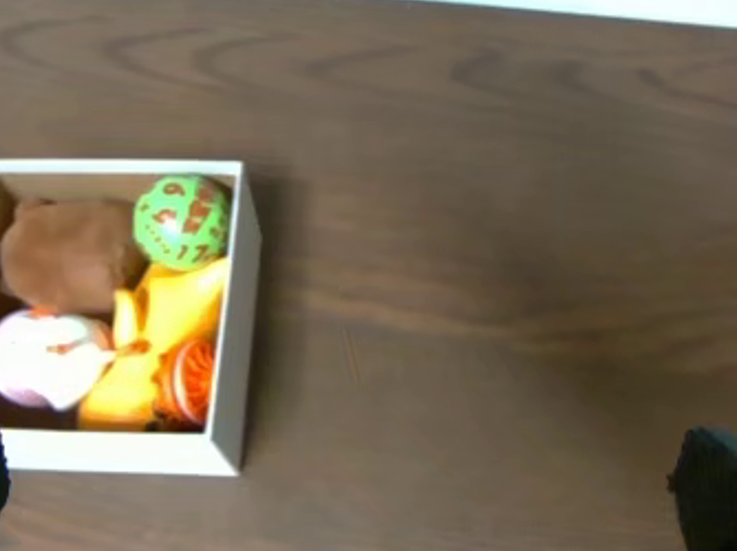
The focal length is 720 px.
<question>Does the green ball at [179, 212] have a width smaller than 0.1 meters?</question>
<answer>Yep.</answer>
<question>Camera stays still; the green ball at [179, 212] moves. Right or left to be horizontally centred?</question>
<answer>right</answer>
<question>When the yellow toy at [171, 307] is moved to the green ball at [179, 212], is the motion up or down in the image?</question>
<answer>up</answer>
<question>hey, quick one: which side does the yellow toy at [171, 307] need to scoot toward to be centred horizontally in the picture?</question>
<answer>right</answer>
